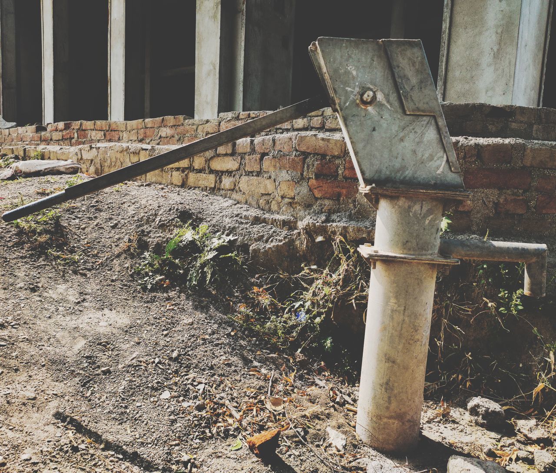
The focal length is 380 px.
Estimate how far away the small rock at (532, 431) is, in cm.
153.9
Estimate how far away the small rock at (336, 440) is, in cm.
144.8
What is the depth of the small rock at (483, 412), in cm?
159.7
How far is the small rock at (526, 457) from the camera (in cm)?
141.3
